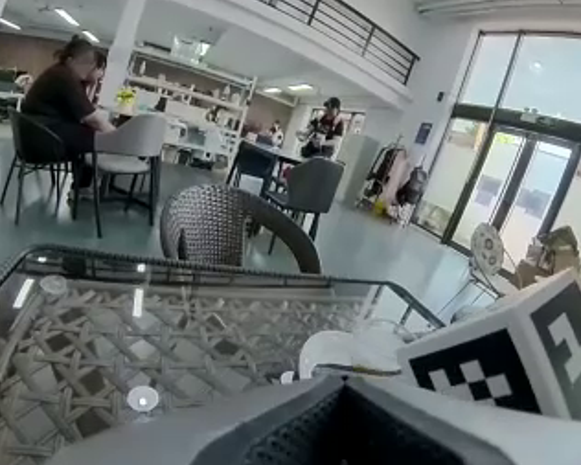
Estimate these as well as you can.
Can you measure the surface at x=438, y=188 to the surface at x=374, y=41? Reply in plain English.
The distance from the surface at x=438, y=188 to the surface at x=374, y=41 is 3.15 m.
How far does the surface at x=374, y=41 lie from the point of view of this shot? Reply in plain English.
Measured from the camera, the surface at x=374, y=41 is 4.68 m away.
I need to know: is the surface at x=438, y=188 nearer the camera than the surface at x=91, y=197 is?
No.
